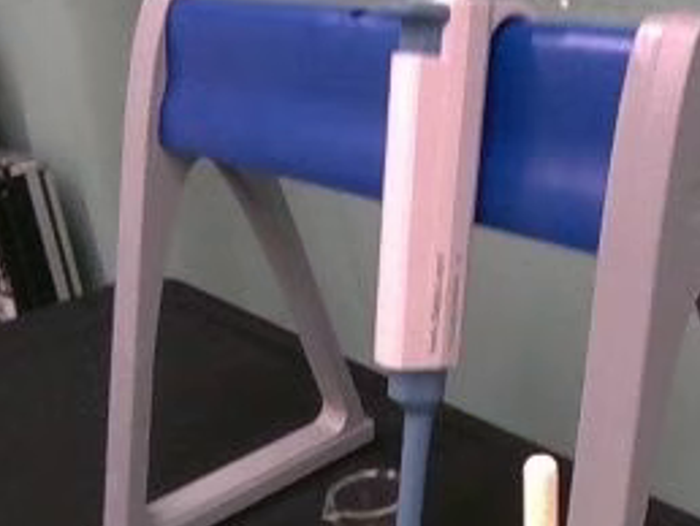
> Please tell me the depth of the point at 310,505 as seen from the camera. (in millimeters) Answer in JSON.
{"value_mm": 581}
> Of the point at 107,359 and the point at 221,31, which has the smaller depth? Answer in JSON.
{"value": "point at 221,31"}
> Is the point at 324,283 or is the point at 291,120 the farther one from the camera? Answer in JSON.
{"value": "point at 324,283"}
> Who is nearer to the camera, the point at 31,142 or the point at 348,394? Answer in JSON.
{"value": "point at 348,394"}
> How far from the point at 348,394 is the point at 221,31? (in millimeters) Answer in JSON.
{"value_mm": 242}
